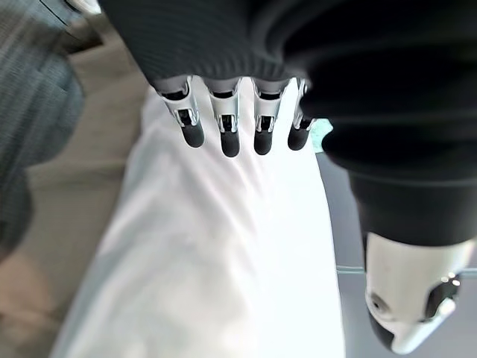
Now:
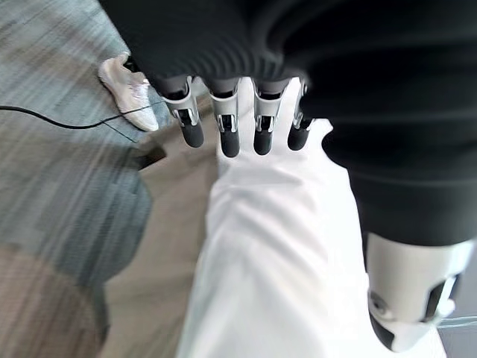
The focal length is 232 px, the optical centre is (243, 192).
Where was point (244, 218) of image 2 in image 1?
hidden
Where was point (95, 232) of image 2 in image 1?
[14, 123]
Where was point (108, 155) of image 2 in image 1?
[31, 33]
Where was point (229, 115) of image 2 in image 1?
on the gripper
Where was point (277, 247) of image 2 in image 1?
[207, 145]
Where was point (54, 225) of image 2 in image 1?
out of view
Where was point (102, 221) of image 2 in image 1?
[23, 113]
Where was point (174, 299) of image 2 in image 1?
[104, 187]
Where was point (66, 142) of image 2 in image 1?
out of view
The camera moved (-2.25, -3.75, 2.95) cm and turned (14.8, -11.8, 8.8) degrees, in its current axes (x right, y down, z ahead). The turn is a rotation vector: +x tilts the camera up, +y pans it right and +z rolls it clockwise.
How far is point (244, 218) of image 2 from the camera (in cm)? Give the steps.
In image 1: hidden, so can't triangulate
Estimated depth ≈ 27.3 cm
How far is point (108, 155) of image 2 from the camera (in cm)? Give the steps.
In image 1: (31, 33)
Lens distortion: small
Without the rotation = (31, 33) rotated by (-14.8, 11.8, -8.8) degrees = (109, 146)
Parallax in y = 146 - 155 = -9 px, too small to triangulate
Estimated depth ≈ 73.7 cm
